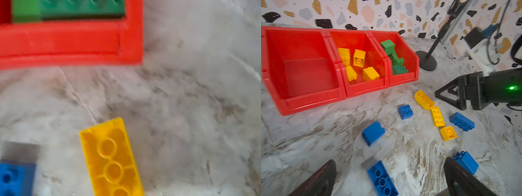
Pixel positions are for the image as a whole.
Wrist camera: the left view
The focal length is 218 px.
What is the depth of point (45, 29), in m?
0.139
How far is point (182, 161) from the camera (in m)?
0.165
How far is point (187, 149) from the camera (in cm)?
16.6
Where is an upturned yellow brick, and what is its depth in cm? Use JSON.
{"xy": [112, 174], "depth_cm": 14.7}
